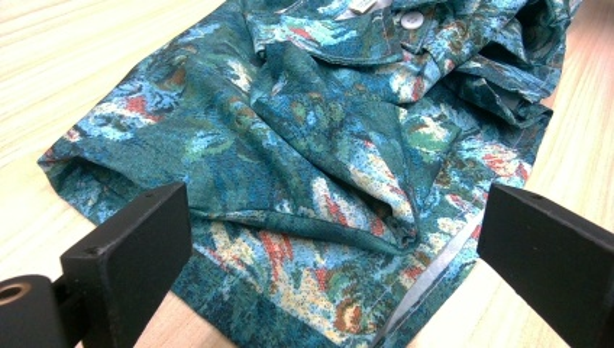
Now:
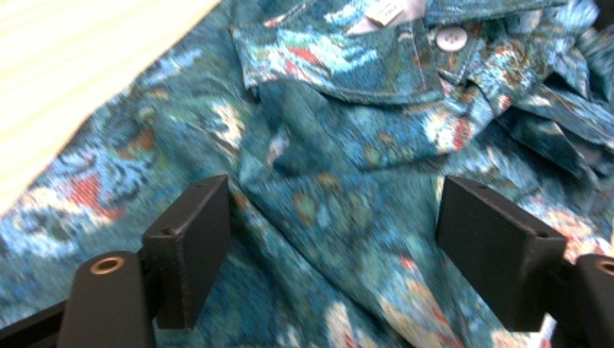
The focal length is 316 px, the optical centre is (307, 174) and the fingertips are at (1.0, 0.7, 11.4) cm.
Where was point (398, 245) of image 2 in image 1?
[362, 133]
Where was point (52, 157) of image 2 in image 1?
[113, 88]
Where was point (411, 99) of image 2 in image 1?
[380, 61]
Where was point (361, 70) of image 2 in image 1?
[343, 44]
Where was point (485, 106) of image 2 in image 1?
[435, 67]
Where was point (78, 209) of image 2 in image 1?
[132, 114]
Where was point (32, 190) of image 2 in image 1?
[100, 104]
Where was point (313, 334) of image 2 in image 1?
[301, 198]
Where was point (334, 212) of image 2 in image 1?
[318, 115]
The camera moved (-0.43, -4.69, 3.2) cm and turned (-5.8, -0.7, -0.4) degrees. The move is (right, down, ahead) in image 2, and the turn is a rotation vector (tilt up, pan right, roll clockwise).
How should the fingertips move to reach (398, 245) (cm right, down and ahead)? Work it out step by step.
Same point in image 1: (362, 133)
Lens distortion: small
Corrected for the turn = (362, 133) rotated by (5.8, 0.7, 0.4) degrees = (367, 100)
Shift in y = 100 - 245 = -145 px
Pixels from centre = 100 - 174 = -74 px
Depth = (focal length * move down - pixels from centre * move ahead) / shift = (316 * (-4.69) - (-74) * 3.2) / (-145) = (-1482.04 - (-236.8)) / (-145) = -1245.24 / (-145) = 8.6 cm
Right of the camera = (x - centre x) * depth / focal length = (398 - 307) * 8.6 / 316 = 2.5 cm
Down from the camera = (y - centre y) * depth / focal length = (245 - 174) * 8.6 / 316 = 1.9 cm
From the fingertips = (right, down, depth) - fingertips = (2.5, 1.9, 8.6) - (1.0, 0.7, 11.4) = (1.5, 1.2, -2.8) cm
Would the fingertips close on that exact spot? maybe
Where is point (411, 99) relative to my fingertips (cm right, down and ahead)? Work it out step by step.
Same point in image 1: (380, 61)
Lens distortion: small
Corrected for the turn = (380, 61) rotated by (5.8, 0.7, 0.4) degrees = (388, 24)
Shift in y = 24 - 99 = -75 px
Pixels from centre = 24 - 174 = -150 px
Depth = (focal length * move down - pixels from centre * move ahead) / shift = (316 * (-4.69) - (-150) * 3.2) / (-75) = (-1482.04 - (-480)) / (-75) = -1002.04 / (-75) = 13.4 cm
Right of the camera = (x - centre x) * depth / focal length = (411 - 307) * 13.4 / 316 = 4.4 cm
Down from the camera = (y - centre y) * depth / focal length = (99 - 174) * 13.4 / 316 = -3.2 cm
From the fingertips = (right, down, depth) - fingertips = (4.4, -3.2, 13.4) - (1.0, 0.7, 11.4) = (3.4, -3.9, 2.0) cm
Would the fingertips close on that exact spot? no
